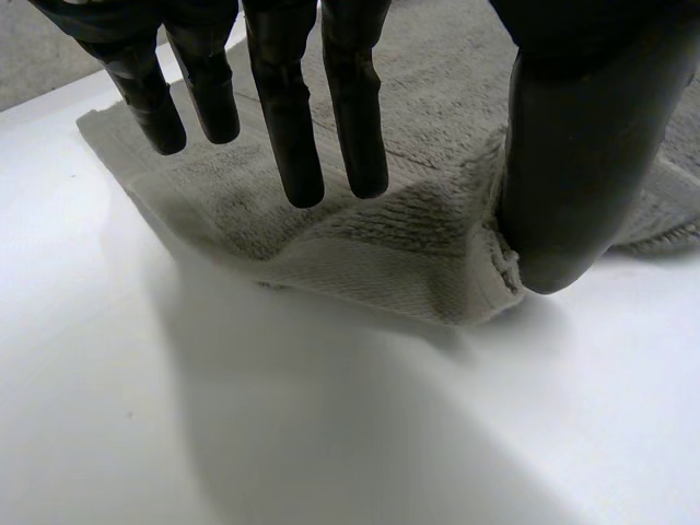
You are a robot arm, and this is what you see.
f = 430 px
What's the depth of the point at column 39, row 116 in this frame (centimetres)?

47.2

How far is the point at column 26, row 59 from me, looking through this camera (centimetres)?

53.3

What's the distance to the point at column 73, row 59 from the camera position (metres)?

0.557

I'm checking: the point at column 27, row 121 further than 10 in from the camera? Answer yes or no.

yes

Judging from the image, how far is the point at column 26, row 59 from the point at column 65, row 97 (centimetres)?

8.5

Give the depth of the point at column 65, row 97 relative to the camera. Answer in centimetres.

51.2

